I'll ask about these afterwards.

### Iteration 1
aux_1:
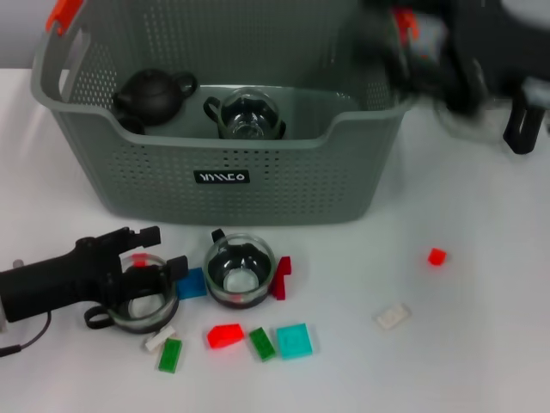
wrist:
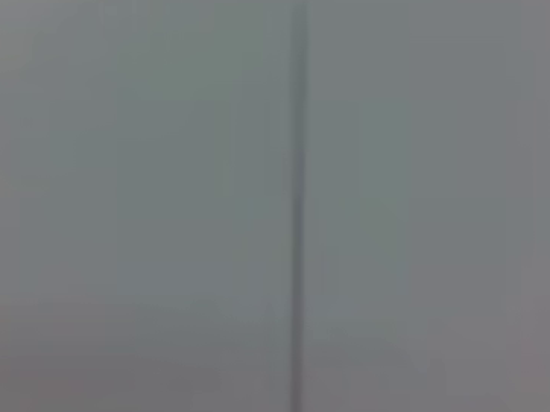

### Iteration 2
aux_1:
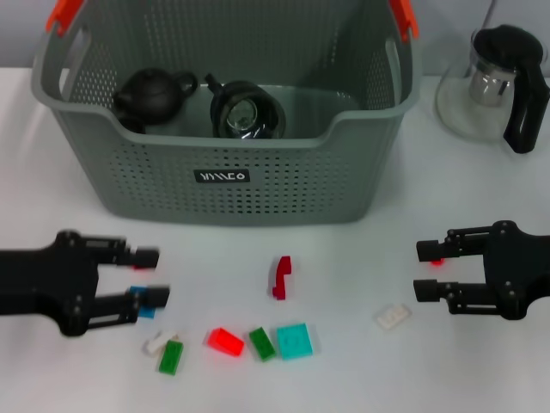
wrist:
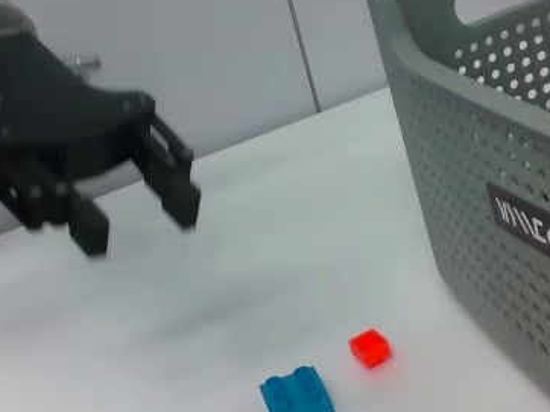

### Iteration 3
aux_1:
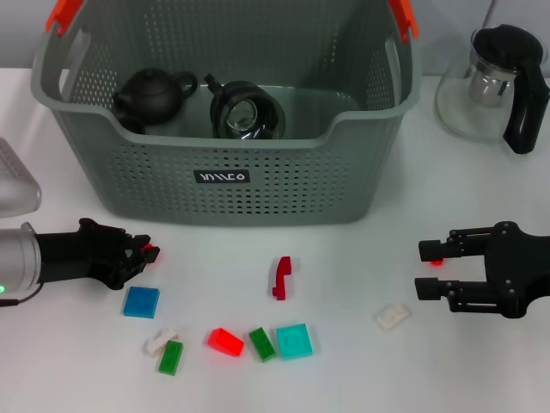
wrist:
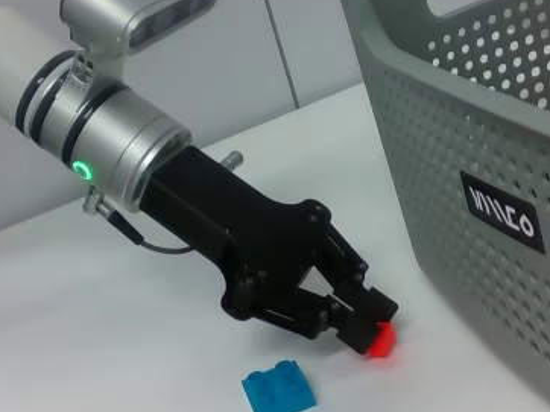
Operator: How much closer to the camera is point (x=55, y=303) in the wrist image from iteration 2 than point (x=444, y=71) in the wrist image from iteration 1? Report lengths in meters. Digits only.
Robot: 0.159
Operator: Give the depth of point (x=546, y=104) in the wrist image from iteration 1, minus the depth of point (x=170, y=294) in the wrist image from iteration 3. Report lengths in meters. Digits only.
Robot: 0.216
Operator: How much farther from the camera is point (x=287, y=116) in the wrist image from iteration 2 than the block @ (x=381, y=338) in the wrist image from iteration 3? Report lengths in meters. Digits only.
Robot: 0.375
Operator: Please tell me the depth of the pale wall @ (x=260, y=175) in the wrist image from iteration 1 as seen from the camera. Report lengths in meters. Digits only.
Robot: 0.806
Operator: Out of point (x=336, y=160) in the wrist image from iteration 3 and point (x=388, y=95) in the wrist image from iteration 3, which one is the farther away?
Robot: point (x=336, y=160) in the wrist image from iteration 3
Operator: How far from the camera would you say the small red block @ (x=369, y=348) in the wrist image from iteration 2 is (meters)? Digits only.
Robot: 0.496
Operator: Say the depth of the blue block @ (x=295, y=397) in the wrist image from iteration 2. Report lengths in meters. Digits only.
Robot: 0.482
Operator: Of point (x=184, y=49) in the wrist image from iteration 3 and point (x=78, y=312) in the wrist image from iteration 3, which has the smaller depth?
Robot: point (x=78, y=312) in the wrist image from iteration 3
